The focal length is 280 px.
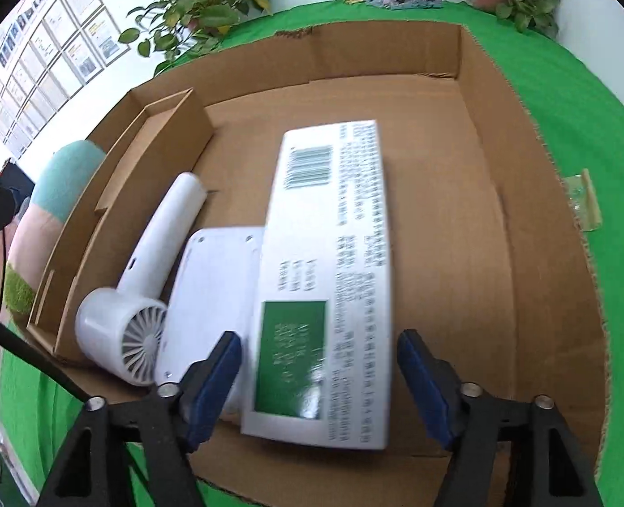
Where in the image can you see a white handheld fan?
(138,290)

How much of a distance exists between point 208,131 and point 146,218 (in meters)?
0.124

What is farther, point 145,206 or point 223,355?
point 145,206

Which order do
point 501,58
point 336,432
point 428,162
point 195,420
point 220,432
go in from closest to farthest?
point 195,420 → point 336,432 → point 220,432 → point 428,162 → point 501,58

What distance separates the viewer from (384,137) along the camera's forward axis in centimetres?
20.6

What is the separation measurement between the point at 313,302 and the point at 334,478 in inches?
3.48

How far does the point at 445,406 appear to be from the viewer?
6.4 centimetres

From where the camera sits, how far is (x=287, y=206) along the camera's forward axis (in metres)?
0.152

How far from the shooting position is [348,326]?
0.377 feet

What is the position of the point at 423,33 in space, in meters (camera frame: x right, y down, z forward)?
(0.116, -0.235, 0.205)

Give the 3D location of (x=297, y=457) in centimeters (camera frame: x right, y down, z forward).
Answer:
(-0.9, 10.6, 11.4)

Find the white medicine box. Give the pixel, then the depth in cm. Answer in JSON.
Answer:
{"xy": [325, 273], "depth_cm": 12.7}

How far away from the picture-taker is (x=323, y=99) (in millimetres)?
256

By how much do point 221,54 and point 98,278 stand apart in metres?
0.285

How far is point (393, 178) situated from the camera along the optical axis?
0.598ft

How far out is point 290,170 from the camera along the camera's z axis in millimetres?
165

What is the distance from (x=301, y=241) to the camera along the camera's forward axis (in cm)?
13.9

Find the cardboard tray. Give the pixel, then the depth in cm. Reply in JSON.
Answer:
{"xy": [537, 229], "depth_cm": 10.8}

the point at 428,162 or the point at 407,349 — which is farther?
the point at 428,162

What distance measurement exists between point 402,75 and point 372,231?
238 millimetres
